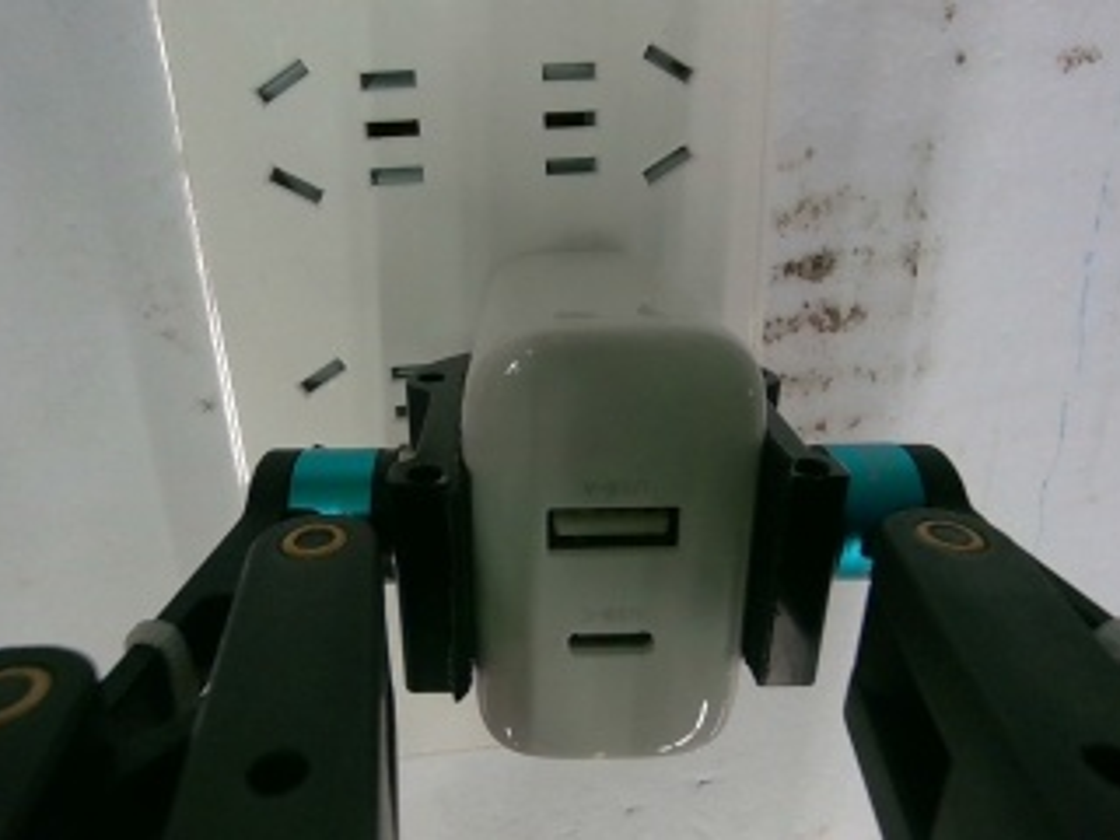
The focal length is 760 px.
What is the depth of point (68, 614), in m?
0.16
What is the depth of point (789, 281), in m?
0.15
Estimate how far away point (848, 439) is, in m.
0.16
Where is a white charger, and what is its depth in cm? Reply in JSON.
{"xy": [617, 404], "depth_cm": 8.0}
